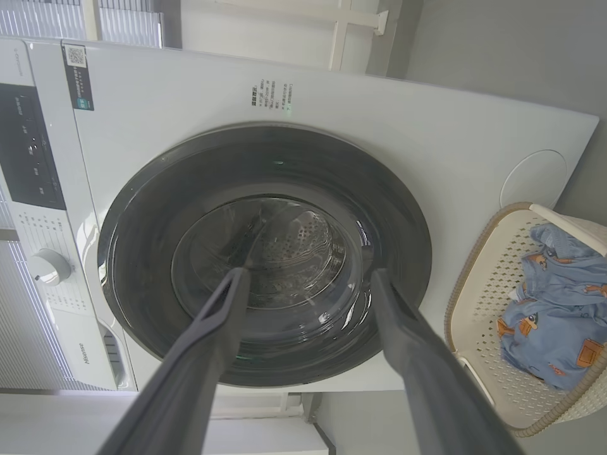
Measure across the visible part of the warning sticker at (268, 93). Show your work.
Physical span ≈ 4.6 cm
Edge pixels: (252, 90), (291, 99)
Span in pixels = √((291 - 252)² + (99 - 90)²) = 40 px
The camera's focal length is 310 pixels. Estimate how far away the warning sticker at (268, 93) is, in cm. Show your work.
Distance from the camera = focal length · physical span / span in pixels = 310 · 4.6 / 40 = 35.6 cm
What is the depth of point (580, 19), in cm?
45.7
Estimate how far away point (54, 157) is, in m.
0.365
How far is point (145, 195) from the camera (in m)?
0.356
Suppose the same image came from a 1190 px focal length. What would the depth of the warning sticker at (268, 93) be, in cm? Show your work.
Distance from the camera = focal length · physical span / span in pixels = 1190 · 4.6 / 40 = 136.8 cm
